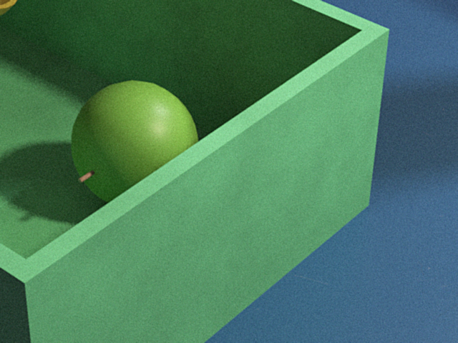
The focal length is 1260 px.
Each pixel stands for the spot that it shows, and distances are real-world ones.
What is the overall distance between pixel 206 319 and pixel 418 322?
113 mm

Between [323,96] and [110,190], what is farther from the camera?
[110,190]

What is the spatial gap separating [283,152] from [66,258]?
15.0 cm

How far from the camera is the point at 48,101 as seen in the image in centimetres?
80.7

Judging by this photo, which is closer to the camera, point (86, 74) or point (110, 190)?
point (110, 190)

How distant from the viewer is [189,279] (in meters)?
0.606

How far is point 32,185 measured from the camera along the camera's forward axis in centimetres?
73.8

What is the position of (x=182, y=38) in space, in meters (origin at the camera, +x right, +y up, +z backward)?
(-0.028, 0.081, -0.758)

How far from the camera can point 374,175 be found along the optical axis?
2.488 ft

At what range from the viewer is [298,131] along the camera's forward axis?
63.0cm

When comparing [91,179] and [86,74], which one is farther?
[86,74]

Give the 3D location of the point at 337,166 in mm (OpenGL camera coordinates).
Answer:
(59, 3, -681)

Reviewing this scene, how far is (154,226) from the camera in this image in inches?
22.07

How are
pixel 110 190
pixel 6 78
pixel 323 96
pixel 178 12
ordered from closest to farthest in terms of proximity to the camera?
pixel 323 96 < pixel 110 190 < pixel 178 12 < pixel 6 78

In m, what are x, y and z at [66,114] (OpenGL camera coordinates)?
(-0.103, 0.036, -0.796)

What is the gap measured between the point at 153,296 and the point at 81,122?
145 millimetres

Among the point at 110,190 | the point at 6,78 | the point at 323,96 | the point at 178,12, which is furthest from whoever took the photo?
the point at 6,78

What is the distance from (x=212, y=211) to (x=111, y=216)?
0.073 meters

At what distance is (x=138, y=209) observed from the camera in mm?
544

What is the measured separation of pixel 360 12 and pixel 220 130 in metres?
0.352

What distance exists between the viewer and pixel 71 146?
703mm

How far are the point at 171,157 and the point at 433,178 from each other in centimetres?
17.1

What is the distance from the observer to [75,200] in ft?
2.389
